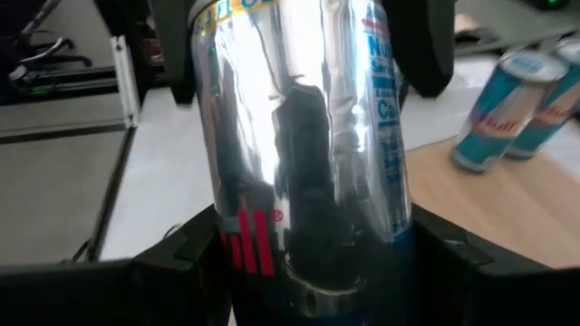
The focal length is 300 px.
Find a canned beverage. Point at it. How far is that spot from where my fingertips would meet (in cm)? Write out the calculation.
Where the fingertips would meet: at (316, 212), depth ≈ 10.9 cm
Canned beverage: at (528, 71), depth ≈ 26.9 cm
Ahead = object depth - fingertip depth = 26.9 - 10.9 = 16.0 cm
Right of the fingertips ≈ 21.2 cm
Down from the fingertips ≈ -10.3 cm
Total distance = sqrt(ahead^2 + right^2 + down^2) = sqrt(16.0^2 + 21.2^2 + (-10.3)^2) = 28.5 cm
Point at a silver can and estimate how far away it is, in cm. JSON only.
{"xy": [293, 58], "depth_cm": 6.7}
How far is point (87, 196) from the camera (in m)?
1.343
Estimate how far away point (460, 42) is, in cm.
62.7
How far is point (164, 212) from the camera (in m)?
0.390
